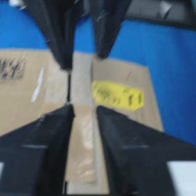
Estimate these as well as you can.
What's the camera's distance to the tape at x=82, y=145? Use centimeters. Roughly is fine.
26 cm.

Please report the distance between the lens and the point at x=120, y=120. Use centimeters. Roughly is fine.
12 cm.

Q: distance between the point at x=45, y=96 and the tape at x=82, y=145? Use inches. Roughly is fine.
3 in.

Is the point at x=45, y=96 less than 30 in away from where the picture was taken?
Yes.

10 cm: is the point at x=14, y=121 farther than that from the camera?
Yes.

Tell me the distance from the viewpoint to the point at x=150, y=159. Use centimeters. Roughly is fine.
8 cm.

